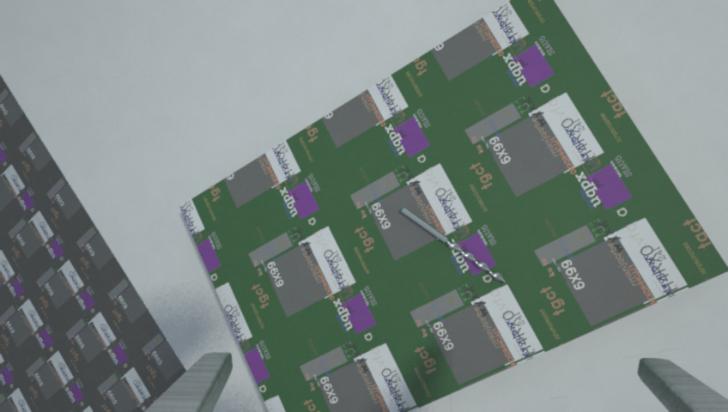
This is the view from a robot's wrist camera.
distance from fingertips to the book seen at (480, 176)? Approximately 12.5 centimeters
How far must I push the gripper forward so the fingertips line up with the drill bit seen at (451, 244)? Approximately 10.8 centimeters
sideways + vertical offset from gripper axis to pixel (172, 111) Left: 14.2 centimeters; up: 5.0 centimeters
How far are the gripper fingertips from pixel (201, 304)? Approximately 20.1 centimeters
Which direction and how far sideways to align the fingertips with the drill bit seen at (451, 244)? Right: 2.2 centimeters
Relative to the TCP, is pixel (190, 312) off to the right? No
